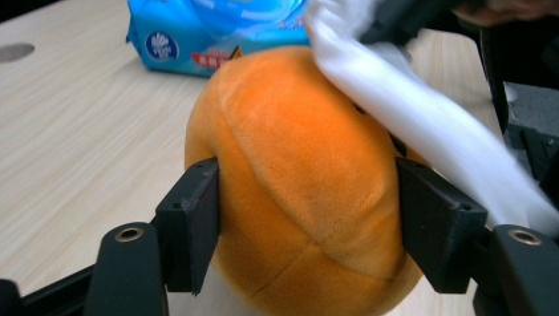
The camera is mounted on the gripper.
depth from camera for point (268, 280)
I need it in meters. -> about 0.080 m
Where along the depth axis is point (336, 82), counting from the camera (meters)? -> about 0.081 m
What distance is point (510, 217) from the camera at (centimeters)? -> about 8.3 cm
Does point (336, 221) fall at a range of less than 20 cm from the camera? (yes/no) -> yes
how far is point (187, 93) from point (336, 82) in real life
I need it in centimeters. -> about 22.4 cm
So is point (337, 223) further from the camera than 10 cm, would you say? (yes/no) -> no
